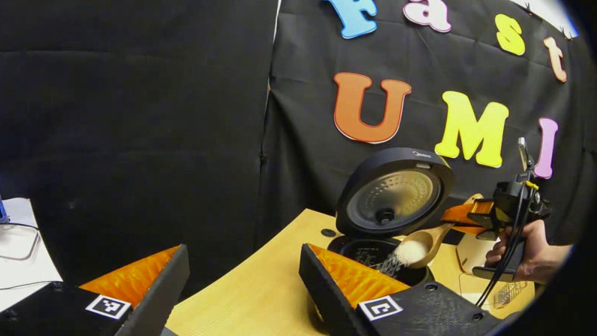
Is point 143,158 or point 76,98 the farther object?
point 143,158

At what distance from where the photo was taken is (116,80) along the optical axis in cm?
46.4

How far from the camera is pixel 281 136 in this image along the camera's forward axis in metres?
1.057

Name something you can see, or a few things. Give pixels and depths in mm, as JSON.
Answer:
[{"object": "rice cooker", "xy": [385, 226], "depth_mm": 515}]

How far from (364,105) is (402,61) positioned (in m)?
0.285

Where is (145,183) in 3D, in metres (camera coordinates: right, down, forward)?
(-0.470, 0.067, 0.635)

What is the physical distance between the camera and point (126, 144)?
54.9 centimetres

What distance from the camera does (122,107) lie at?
504 millimetres

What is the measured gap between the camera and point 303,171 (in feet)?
3.492

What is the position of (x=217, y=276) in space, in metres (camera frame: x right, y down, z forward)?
(-0.381, 0.645, 1.062)

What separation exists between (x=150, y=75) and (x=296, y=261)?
72.9cm

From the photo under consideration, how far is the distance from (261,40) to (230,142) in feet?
1.683

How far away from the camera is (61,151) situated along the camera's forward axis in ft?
1.260

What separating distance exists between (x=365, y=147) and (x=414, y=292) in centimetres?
92.3

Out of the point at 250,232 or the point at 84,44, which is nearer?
the point at 84,44

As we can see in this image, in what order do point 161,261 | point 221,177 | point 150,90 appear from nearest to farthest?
point 161,261 → point 150,90 → point 221,177

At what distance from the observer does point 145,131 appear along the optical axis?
1.933 ft

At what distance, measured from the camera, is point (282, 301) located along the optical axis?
444mm
